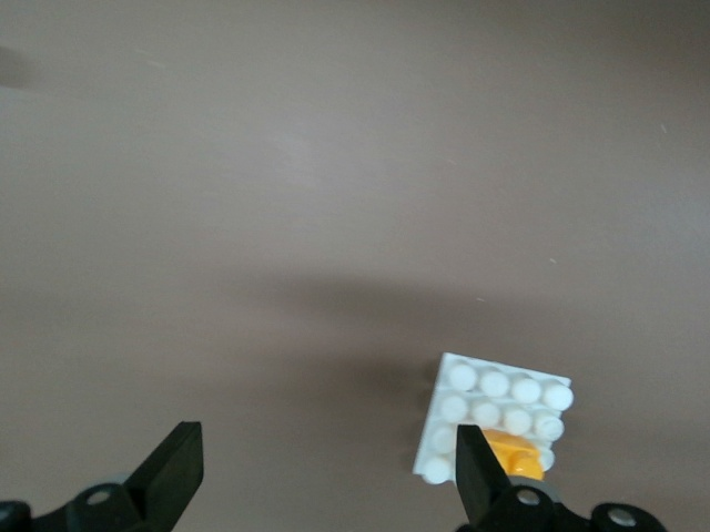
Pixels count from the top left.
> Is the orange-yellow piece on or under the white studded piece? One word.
On
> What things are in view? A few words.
White studded piece, orange-yellow piece, black gripper fingers, plain surface
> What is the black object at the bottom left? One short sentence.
It is one of the gripper's fingers.
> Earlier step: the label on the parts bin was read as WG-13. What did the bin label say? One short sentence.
The bin label said WG-13.
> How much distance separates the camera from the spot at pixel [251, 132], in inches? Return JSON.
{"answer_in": 15.3}
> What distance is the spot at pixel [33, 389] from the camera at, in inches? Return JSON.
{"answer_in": 16.3}
